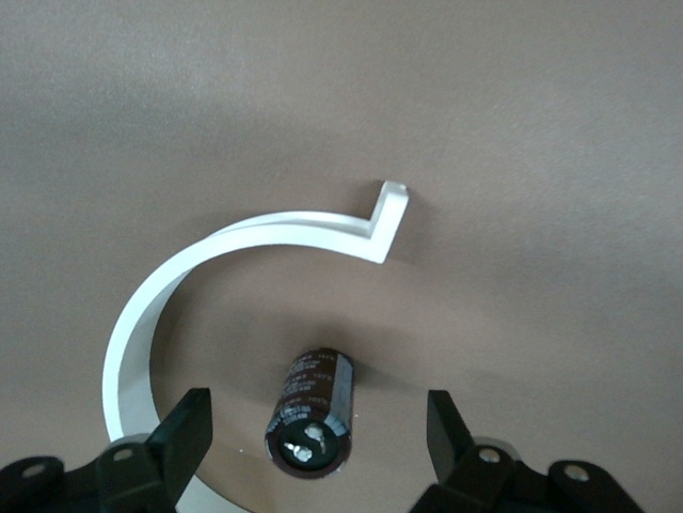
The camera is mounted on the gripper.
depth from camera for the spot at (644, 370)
17.3 cm.
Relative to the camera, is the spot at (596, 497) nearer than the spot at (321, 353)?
Yes.
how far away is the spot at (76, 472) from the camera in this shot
10.8 cm.
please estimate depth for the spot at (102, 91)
15.9 cm.
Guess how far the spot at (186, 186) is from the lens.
16.6 cm.
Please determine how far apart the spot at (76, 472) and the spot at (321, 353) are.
9.2 cm.
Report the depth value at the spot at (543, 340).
17.2 cm.
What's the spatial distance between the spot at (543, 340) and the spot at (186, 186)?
16.0 cm.
